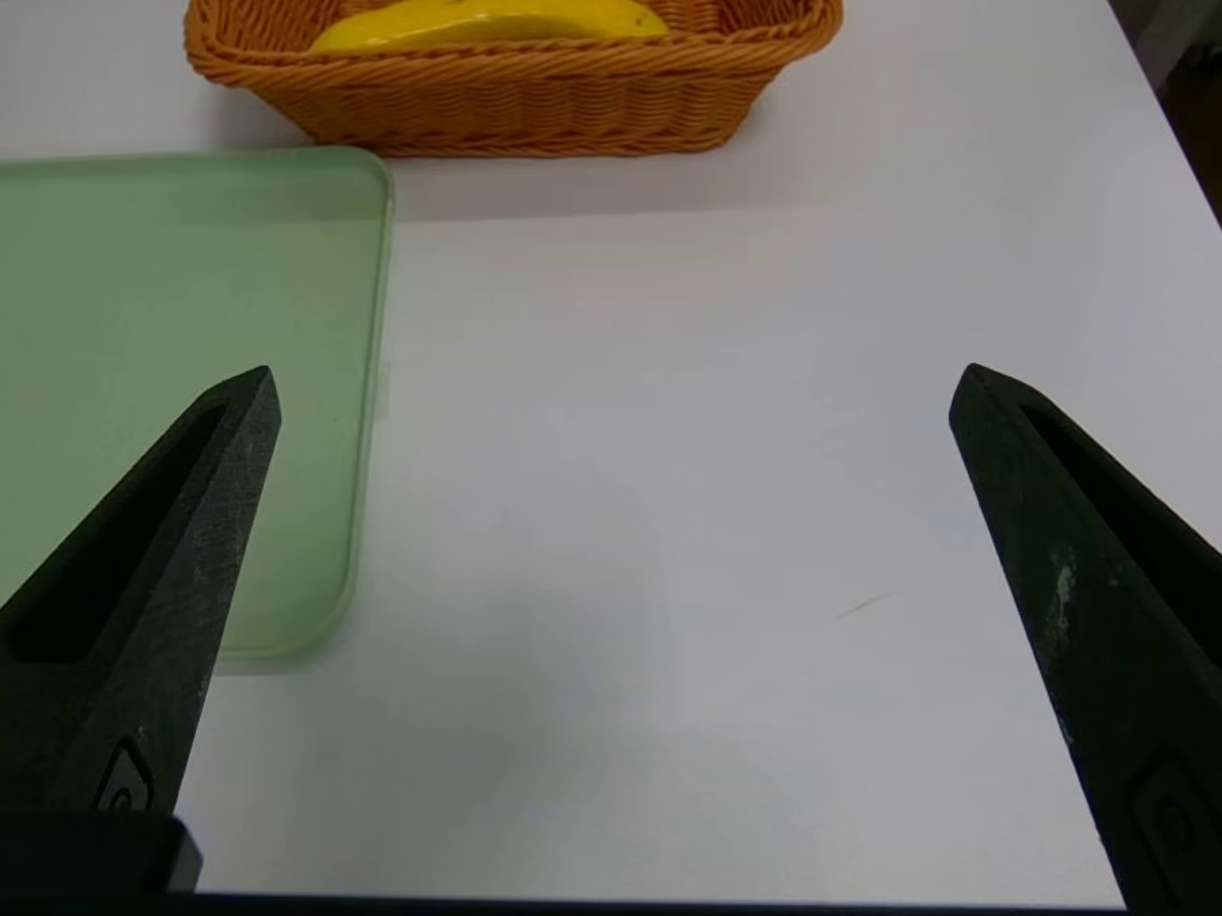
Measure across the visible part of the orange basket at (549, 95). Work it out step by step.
Physical span ≈ 27.8 cm
Edges: (186, 46), (821, 46)
Span in the image = 821 - 186 = 635 px
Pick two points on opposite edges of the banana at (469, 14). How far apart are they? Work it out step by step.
Physical span ≈ 15.5 cm
Edges: (337, 21), (640, 5)
Span in the image = sqrt((640 - 337)^2 + (21 - 5)^2) = 303 px
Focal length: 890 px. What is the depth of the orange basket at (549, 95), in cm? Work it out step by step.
Distance = focal length * physical span / span in the image = 890 * 27.8 / 635 = 39.0 cm
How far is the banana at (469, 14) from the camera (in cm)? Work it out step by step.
Distance = focal length * physical span / span in the image = 890 * 15.5 / 303 = 45.5 cm
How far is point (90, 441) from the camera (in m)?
0.392
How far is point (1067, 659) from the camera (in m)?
0.091
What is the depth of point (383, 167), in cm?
45.2
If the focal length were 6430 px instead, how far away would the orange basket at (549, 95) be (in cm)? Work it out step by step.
Distance = focal length * physical span / span in the image = 6430 * 27.8 / 635 = 281.5 cm
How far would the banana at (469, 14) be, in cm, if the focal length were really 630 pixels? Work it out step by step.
Distance = focal length * physical span / span in the image = 630 * 15.5 / 303 = 32.2 cm
